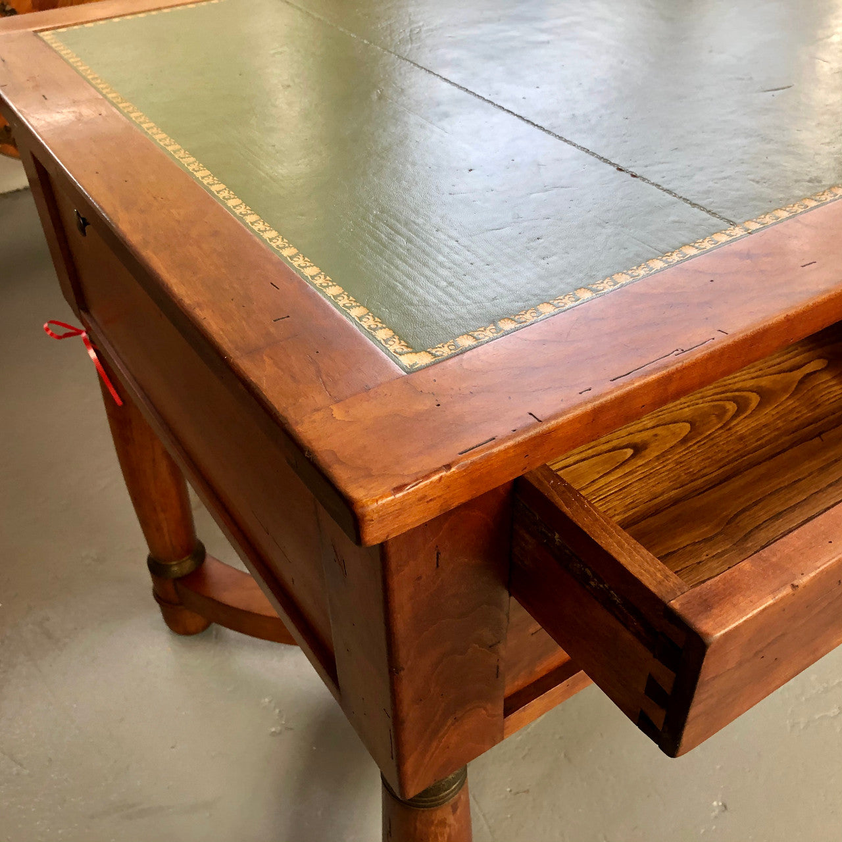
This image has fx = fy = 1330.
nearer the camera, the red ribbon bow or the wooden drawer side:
the wooden drawer side
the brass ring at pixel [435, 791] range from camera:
117.2 cm
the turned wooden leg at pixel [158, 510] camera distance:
165.9 cm
